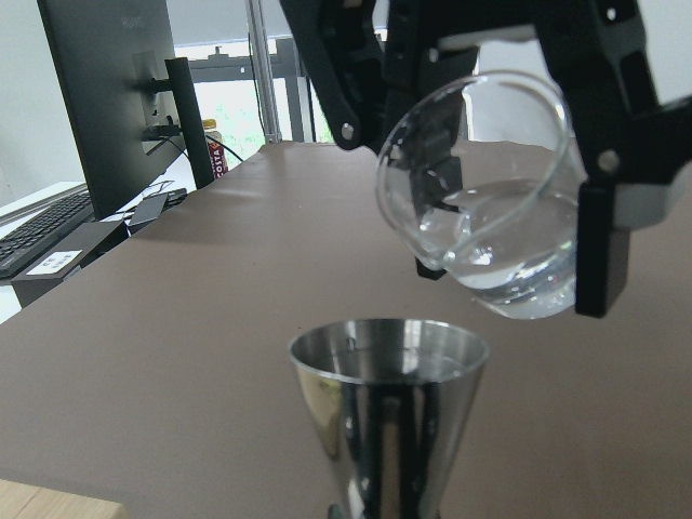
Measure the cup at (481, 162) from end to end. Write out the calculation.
Real size ≈ 5.6 cm
Edges: (471, 290), (489, 72)
Size in the image = sqrt((489 - 471)^2 + (290 - 72)^2) = 219 px
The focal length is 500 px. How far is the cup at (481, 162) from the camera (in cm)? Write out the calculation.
Depth = focal length * real size / size in the image = 500 * 5.6 / 219 = 12.8 cm
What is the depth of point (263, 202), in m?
0.86
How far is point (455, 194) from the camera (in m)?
0.13
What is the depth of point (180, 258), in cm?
68.0
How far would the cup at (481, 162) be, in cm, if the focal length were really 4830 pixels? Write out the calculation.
Depth = focal length * real size / size in the image = 4830 * 5.6 / 219 = 123.5 cm
